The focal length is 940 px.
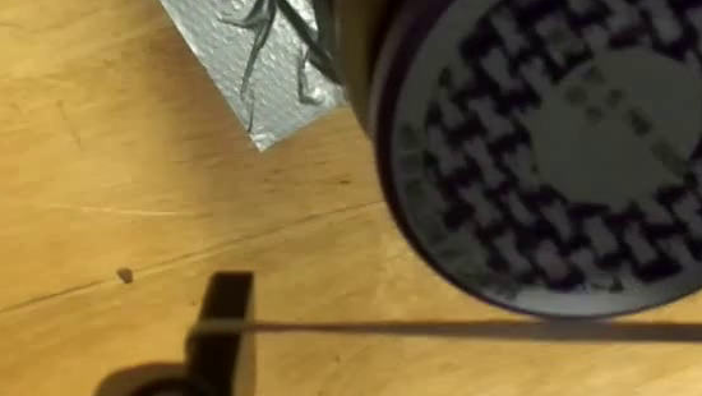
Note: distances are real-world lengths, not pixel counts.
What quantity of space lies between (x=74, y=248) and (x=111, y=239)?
1.2 cm

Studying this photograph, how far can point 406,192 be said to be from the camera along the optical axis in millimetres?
133

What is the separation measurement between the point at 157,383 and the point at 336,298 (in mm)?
198

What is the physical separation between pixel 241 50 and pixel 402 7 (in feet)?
0.447

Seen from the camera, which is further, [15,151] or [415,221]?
[15,151]

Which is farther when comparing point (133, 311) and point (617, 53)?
point (133, 311)

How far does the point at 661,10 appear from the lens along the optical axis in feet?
0.395

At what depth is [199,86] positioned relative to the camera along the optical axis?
26.4 centimetres

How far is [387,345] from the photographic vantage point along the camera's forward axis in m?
0.325

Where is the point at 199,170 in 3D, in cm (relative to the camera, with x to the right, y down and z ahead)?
(-4.6, -0.8, 28.0)

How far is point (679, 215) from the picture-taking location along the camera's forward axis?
13.7cm

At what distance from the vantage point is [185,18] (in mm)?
252

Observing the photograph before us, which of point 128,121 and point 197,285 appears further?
point 197,285

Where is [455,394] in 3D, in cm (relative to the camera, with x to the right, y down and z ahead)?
(3.7, 7.1, 34.1)

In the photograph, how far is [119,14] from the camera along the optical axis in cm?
25.1

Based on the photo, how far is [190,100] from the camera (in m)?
0.267

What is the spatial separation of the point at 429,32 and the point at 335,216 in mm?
174
